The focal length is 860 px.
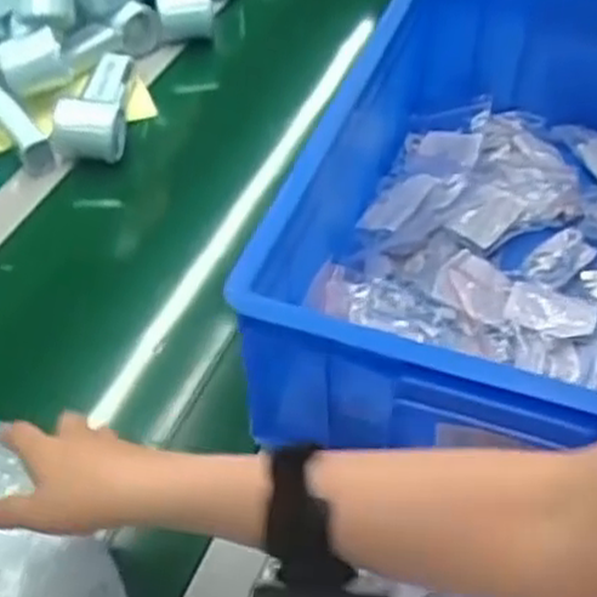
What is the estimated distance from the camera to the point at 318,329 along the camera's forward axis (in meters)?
0.508

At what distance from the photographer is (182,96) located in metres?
1.031

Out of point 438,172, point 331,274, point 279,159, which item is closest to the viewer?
point 331,274

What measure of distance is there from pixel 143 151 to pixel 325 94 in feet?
1.306

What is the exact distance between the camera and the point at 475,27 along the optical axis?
0.810 m

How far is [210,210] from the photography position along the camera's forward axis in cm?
122.0

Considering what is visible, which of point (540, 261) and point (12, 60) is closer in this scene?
point (540, 261)

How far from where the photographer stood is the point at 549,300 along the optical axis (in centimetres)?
68.8

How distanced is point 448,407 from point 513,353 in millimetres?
174

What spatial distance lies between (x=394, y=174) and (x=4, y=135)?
14.56 inches

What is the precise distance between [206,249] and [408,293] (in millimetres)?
628

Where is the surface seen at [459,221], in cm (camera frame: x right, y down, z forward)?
(13.8, -6.6, 73.5)

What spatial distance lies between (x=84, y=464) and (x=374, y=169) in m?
0.429

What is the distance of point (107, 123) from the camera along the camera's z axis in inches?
32.44

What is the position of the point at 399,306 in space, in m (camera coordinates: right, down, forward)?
(0.079, 0.006, 0.670)

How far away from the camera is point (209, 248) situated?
1.269 meters

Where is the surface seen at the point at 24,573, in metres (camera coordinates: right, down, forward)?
(-0.160, 0.161, 0.519)

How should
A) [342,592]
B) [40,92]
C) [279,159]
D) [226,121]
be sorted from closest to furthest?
[342,592]
[40,92]
[226,121]
[279,159]

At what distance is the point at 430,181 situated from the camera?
0.740m

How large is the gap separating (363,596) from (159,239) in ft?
2.683

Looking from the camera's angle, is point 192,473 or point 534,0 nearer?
point 192,473

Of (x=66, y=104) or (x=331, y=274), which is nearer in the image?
(x=331, y=274)

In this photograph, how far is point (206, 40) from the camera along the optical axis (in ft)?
3.314
